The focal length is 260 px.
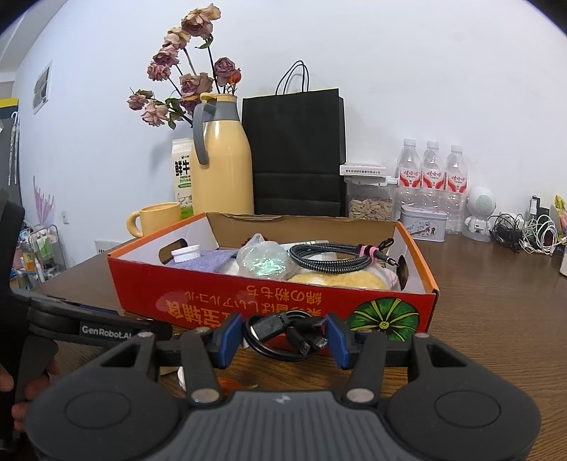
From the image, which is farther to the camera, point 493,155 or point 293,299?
point 493,155

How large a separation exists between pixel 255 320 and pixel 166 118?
0.653 metres

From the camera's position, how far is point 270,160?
609mm

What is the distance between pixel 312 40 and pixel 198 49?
0.384 meters

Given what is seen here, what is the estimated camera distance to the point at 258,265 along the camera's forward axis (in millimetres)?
262

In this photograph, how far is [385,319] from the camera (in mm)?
183

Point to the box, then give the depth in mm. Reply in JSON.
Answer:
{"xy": [276, 301], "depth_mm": 202}

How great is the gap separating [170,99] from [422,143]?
0.683 m

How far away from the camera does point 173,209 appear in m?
0.514

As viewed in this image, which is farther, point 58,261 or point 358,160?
point 58,261

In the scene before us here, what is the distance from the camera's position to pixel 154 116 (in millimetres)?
533

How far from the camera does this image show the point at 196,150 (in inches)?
18.22

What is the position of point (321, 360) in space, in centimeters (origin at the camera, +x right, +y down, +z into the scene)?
(3.1, 8.8, 21.0)

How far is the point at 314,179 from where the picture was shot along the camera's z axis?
578mm

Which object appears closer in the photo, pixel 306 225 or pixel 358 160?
pixel 306 225

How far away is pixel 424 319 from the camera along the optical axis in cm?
17.4

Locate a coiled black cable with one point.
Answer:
(284, 333)

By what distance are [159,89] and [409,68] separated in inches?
32.36

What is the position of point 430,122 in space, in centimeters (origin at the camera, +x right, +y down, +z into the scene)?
(37.2, -33.9, 53.4)
